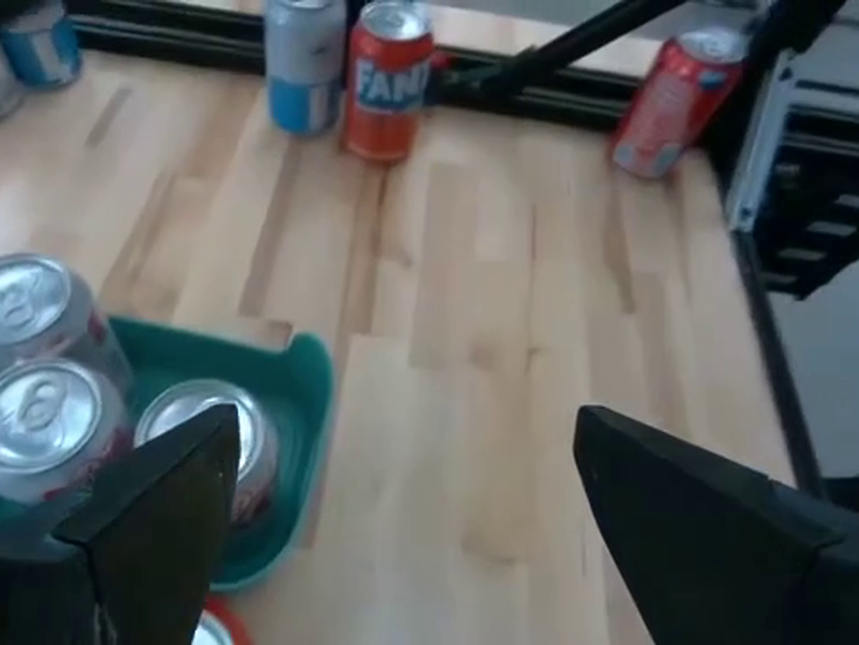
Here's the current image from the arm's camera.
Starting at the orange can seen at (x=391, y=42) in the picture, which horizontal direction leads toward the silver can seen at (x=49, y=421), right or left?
left
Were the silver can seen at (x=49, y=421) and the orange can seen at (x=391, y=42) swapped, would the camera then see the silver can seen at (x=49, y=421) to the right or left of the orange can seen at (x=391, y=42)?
right
